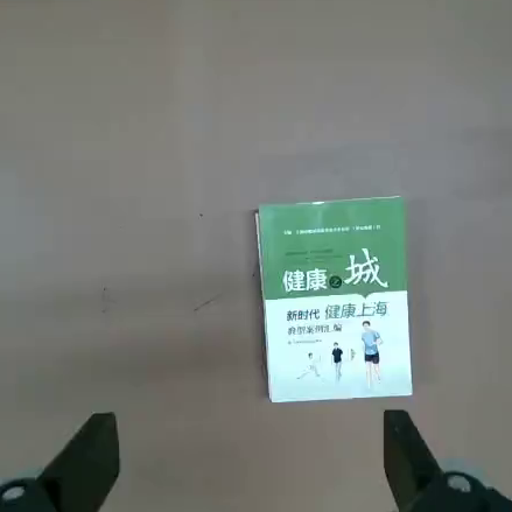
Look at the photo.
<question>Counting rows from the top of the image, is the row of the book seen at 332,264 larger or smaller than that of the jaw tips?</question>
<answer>Smaller.</answer>
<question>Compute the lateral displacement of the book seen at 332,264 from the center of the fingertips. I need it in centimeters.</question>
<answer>7.1cm to the right.</answer>
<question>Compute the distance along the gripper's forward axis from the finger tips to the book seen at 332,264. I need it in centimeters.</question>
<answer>~38.8cm.</answer>
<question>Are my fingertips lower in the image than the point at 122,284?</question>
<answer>Yes.</answer>
